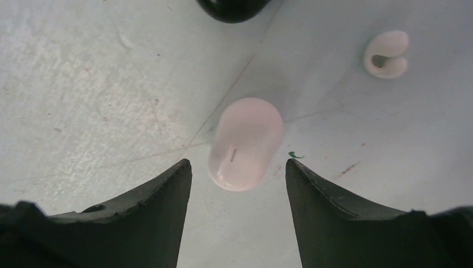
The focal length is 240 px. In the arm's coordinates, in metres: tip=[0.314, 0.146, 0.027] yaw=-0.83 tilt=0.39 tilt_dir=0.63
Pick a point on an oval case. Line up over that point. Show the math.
Oval case: at (245, 139)
Where the gripper would land: (237, 163)
Error right in the image ≈ 0.004 m
Error up in the image ≈ 0.022 m
Image right, in the arm's axes = (cos(yaw), sin(yaw)) = (cos(-0.83), sin(-0.83)) = (0.675, -0.738)
Image up, in the arm's axes = (-sin(yaw), cos(yaw)) = (0.738, 0.675)
Move = error right * image right + error up * image up = 0.004 * (0.675, -0.738) + 0.022 * (0.738, 0.675) = (0.019, 0.012) m
Target = tip + move = (0.314, 0.146) + (0.019, 0.012) = (0.333, 0.158) m
Length of the move = sqrt(0.019^2 + 0.012^2) = 0.022 m
Lined up already (within 0.02 m)? 0.022 >= 0.02, so no
